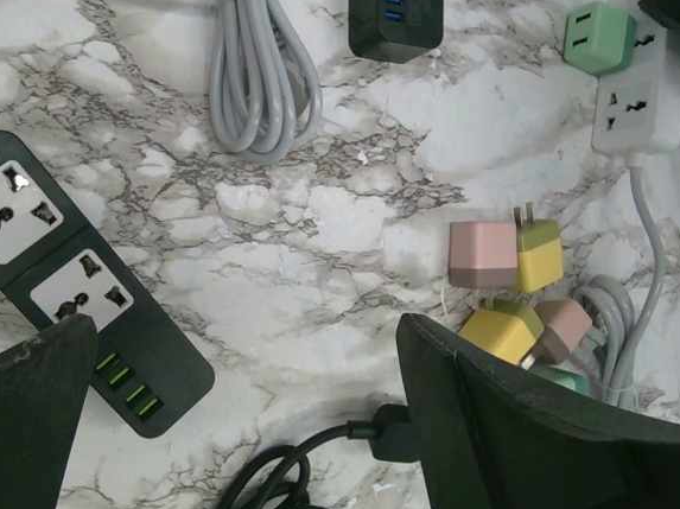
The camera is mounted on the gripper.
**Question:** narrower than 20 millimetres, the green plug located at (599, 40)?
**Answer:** no

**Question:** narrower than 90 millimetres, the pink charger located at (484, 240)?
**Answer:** yes

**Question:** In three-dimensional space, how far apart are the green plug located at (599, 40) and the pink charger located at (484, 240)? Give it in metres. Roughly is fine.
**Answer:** 0.18 metres

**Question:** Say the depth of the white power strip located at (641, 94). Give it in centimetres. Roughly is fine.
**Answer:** 38 centimetres

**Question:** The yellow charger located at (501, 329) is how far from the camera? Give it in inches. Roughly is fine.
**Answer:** 13 inches

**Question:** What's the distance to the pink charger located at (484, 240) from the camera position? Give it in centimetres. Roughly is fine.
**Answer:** 34 centimetres

